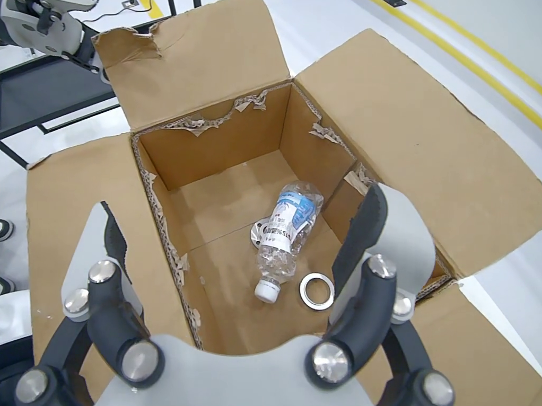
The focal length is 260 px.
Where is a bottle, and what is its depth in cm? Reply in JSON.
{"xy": [287, 229], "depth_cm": 35.0}
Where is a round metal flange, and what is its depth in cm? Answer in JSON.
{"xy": [308, 277], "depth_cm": 37.5}
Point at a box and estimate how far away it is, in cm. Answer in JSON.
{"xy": [221, 122], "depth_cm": 36.7}
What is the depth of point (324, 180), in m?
0.384
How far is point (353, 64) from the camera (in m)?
0.338
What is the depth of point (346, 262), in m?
0.086
